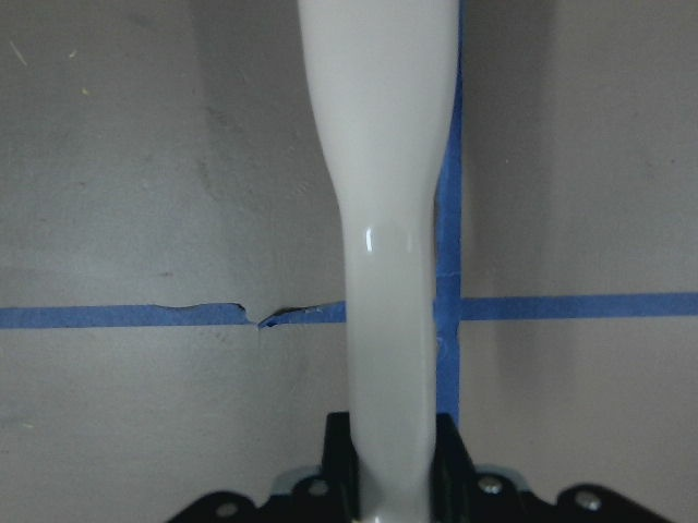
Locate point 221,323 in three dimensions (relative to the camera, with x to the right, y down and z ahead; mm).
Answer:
(-55, 25, 215)

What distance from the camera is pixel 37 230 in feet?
0.681

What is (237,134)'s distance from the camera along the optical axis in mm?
189

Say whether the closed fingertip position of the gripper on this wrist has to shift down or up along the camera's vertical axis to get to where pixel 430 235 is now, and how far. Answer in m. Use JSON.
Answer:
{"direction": "up", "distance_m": 0.065}

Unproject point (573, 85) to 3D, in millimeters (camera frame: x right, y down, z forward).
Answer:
(77, -62, 175)

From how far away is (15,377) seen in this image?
232 millimetres

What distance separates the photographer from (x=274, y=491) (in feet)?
0.776

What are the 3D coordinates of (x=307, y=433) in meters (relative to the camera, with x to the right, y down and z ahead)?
(-0.020, 0.077, 0.231)

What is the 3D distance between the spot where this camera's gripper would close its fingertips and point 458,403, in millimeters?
68

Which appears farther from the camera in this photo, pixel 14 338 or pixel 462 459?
pixel 14 338

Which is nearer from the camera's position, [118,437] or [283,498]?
[283,498]

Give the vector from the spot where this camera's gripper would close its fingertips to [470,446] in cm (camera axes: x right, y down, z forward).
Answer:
(4.1, 2.4, 6.6)

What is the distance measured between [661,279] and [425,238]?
122mm

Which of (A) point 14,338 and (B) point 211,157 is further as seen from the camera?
(A) point 14,338

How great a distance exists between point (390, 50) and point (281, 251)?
10.2 cm

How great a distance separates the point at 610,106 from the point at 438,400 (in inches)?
5.23

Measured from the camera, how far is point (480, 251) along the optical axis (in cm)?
19.7

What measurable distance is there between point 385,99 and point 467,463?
91mm

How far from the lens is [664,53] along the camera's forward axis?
170 mm

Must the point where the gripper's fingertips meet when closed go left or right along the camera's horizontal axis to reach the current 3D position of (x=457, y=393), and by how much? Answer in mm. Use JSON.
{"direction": "right", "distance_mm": 34}

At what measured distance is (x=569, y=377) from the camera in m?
0.212

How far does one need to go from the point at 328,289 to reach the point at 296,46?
0.092 m

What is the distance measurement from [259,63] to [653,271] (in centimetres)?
16.8

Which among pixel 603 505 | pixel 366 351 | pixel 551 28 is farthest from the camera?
pixel 551 28

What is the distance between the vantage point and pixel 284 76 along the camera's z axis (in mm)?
181

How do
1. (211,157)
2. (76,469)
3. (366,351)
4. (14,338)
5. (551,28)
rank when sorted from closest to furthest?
(366,351)
(551,28)
(211,157)
(14,338)
(76,469)

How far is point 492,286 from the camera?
20.1 cm
